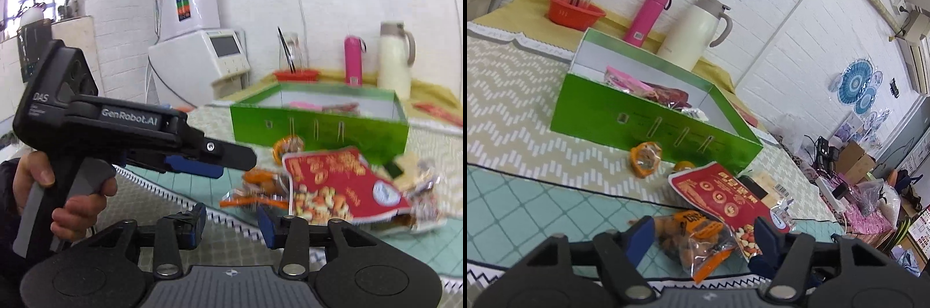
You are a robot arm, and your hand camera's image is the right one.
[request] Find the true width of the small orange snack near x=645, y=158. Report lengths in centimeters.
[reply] 3.8
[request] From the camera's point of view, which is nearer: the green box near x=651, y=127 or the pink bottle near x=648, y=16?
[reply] green box
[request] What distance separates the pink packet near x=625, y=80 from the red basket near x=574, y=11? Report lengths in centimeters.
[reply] 36.3
